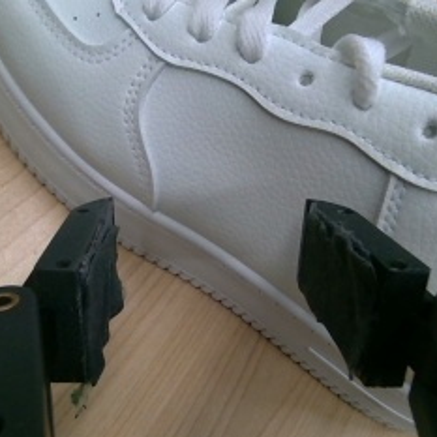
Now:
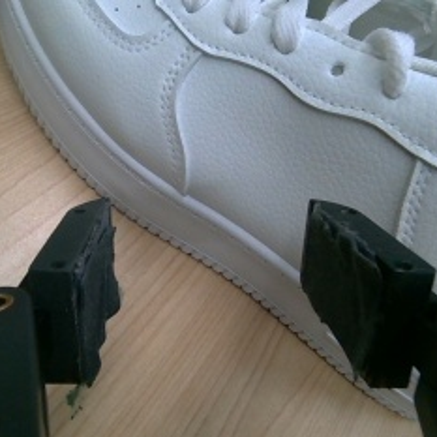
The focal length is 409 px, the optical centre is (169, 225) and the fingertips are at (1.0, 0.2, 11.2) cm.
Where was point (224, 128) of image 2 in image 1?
[191, 142]
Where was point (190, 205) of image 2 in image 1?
[161, 221]
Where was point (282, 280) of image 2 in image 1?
[260, 296]
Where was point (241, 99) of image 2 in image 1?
[208, 111]
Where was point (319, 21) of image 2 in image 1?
[286, 27]
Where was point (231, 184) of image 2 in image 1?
[201, 200]
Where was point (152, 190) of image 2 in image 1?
[121, 206]
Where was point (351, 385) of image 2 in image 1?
[337, 398]
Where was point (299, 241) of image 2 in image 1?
[273, 255]
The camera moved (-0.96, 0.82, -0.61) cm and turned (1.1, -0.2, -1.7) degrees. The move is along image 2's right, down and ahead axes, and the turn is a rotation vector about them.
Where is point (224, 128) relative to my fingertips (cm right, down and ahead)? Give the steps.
Match in image 1: (191, 142)
Lens distortion: small
Without the rotation = (191, 142) rotated by (-1.1, 0.2, 1.7) degrees = (195, 151)
Disparity in x = 195 − 224 = -29 px
Pixels from centre = 195 − 169 = 26 px
Depth = (focal length × move right − pixels from centre × move ahead) / disparity = (409 × (-0.96) − 26 × (-0.61)) / (-29) = (-392.64 − (-15.86)) / (-29) = -376.78 / (-29) = 13.0 cm
Right of the camera = (x − centre x) × depth / focal length = (224 − 169) × 13.0 / 409 = 1.7 cm
Down from the camera = (y − centre y) × depth / focal length = (128 − 225) × 13.0 / 409 = -3.1 cm
From the fingertips = (right, down, depth) − fingertips = (1.7, -3.1, 13.0) − (1.0, 0.2, 11.2) = (0.7, -3.3, 1.8) cm
Is that point where the fingertips would close? no
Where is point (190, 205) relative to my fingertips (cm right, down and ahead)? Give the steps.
Match in image 1: (161, 221)
Lens distortion: small
Without the rotation = (161, 221) rotated by (-1.1, 0.2, 1.7) degrees = (162, 229)
Disparity in x = 162 − 190 = -28 px
Pixels from centre = 162 − 169 = -7 px
Depth = (focal length × move right − pixels from centre × move ahead) / disparity = (409 × (-0.96) − (-7) × (-0.61)) / (-28) = (-392.64 − 4.27) / (-28) = -396.91 / (-28) = 14.2 cm
Right of the camera = (x − centre x) × depth / focal length = (190 − 169) × 14.2 / 409 = 0.7 cm
Down from the camera = (y − centre y) × depth / focal length = (205 − 225) × 14.2 / 409 = -0.7 cm
From the fingertips = (right, down, depth) − fingertips = (0.7, -0.7, 14.2) − (1.0, 0.2, 11.2) = (-0.3, -0.9, 3.0) cm
Is that point where the fingertips would close? no
